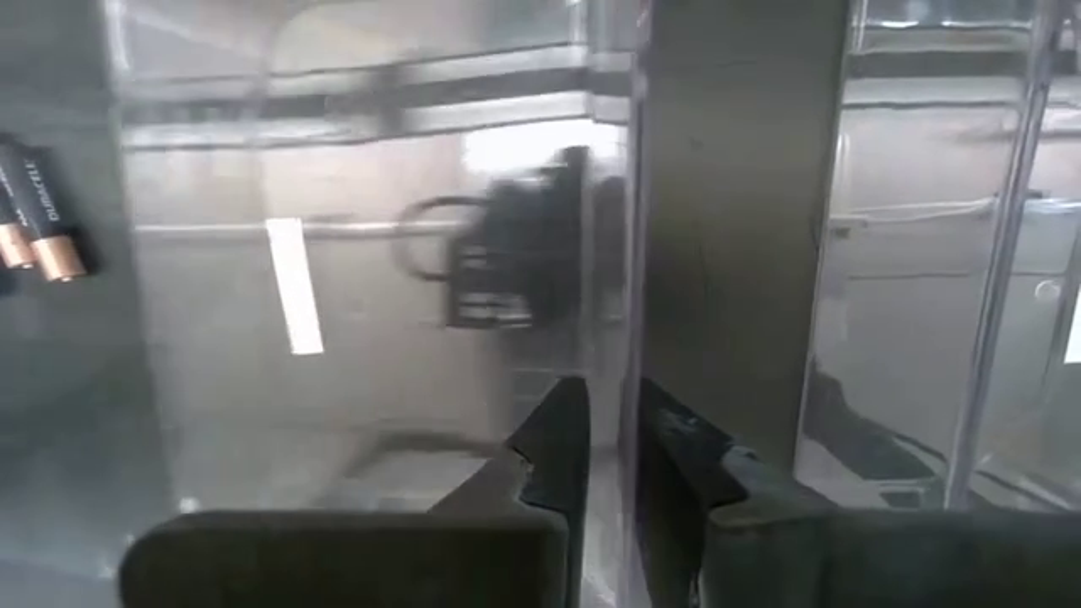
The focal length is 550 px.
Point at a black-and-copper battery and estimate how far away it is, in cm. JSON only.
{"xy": [46, 227], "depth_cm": 17.3}
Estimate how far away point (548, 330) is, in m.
0.17
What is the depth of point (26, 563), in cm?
20.2
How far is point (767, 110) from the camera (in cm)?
15.6
